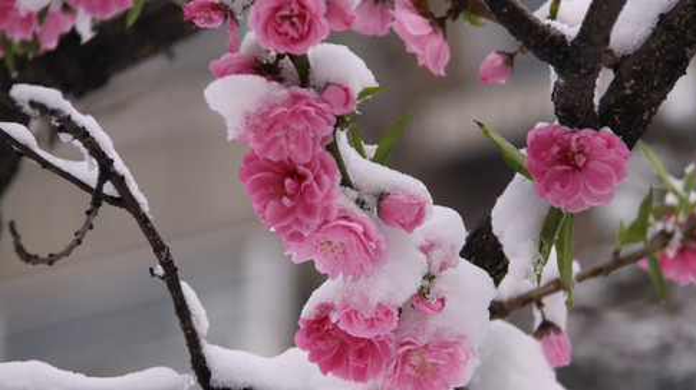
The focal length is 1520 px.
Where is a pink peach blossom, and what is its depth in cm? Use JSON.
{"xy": [576, 165], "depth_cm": 59.8}
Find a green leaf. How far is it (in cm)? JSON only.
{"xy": [566, 253], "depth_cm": 62.8}
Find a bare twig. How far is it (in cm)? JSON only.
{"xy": [148, 234], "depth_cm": 61.9}
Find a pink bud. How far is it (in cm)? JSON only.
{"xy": [402, 210], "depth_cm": 57.1}
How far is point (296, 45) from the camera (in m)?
0.552
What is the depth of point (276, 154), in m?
0.555
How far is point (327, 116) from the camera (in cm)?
55.4
